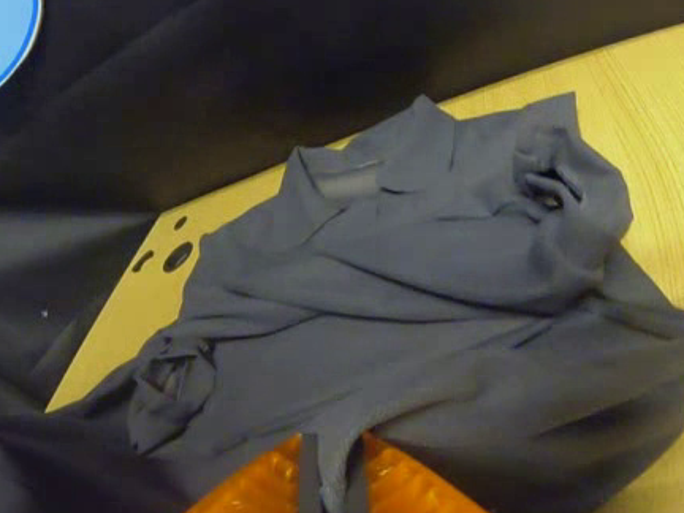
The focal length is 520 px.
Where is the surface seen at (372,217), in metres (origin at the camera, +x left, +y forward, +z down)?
(-0.027, 0.436, -0.038)

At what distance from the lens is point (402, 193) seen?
43.8 cm

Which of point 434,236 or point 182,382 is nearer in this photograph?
point 434,236

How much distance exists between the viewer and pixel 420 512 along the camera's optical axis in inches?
3.97

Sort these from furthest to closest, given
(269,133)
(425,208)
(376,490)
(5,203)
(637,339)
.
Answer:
(5,203) > (269,133) > (425,208) > (637,339) > (376,490)

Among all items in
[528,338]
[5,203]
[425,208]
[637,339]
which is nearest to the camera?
[637,339]

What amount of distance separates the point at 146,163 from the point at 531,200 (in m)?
0.525

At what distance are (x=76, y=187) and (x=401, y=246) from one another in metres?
0.573

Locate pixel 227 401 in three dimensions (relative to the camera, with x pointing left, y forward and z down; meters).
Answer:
(0.087, 0.370, 0.127)

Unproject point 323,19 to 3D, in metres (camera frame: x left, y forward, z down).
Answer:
(0.015, 0.407, -0.238)

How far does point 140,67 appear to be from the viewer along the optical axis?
46.0 cm

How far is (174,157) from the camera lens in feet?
2.069

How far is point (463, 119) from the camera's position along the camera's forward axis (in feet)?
1.497

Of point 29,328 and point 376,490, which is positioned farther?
point 29,328

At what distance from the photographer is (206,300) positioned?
43.9 cm

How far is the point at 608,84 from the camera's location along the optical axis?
39.2 cm

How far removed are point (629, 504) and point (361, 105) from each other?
48.2 centimetres

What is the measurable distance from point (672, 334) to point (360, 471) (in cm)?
18.4

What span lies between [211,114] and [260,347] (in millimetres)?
314

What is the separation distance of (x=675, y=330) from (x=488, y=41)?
348 millimetres

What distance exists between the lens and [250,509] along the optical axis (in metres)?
0.102

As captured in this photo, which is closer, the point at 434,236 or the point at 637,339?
the point at 637,339

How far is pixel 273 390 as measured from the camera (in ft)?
1.145
